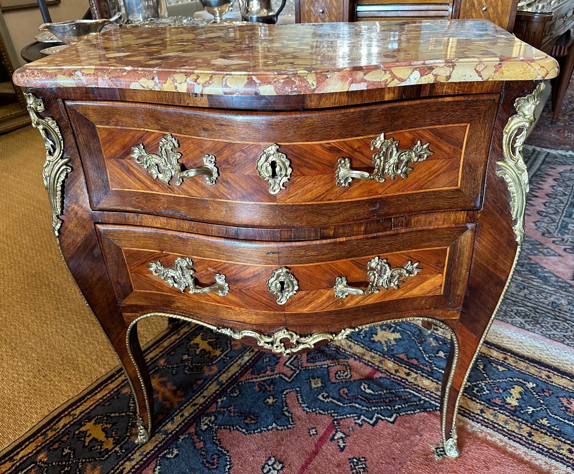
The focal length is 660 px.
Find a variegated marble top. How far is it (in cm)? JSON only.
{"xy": [291, 60], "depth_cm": 117.8}
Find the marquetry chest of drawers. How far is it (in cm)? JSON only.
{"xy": [288, 181], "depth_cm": 121.6}
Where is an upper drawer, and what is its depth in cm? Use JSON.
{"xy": [284, 160], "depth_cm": 119.1}
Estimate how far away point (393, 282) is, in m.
1.36
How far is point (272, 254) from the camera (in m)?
1.28
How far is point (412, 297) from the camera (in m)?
1.40
